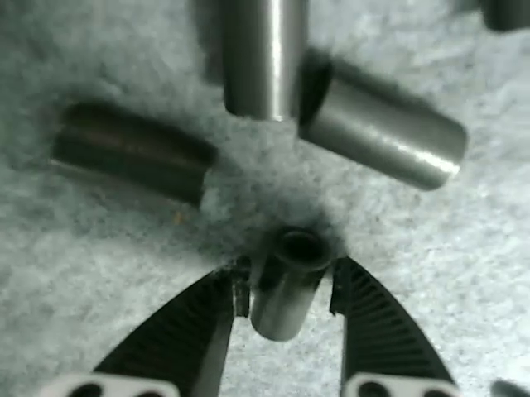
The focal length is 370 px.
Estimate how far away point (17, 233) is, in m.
0.114
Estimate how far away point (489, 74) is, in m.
0.084
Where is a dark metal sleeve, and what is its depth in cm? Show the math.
Position in the image: (102, 140)
Edge pixels: (62, 128), (206, 171)
Size in the image = sqrt((206 - 62)**2 + (171 - 128)**2) = 150 px
Actual size ~ 3.1 cm
Distance from the camera = focal length * actual size / size in the image = 370 * 3.1 / 150 = 7.6 cm
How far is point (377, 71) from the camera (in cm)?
8.4
